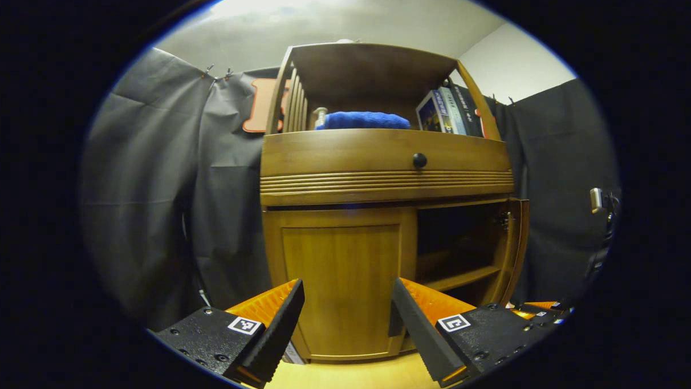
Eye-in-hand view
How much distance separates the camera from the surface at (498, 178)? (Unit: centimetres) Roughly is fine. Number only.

31

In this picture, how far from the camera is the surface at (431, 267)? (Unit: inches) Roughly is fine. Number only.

17

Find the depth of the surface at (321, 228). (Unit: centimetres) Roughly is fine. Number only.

30

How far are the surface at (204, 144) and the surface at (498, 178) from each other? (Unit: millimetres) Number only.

964

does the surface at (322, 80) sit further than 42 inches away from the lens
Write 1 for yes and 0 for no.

0

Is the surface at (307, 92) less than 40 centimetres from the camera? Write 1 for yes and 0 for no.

0

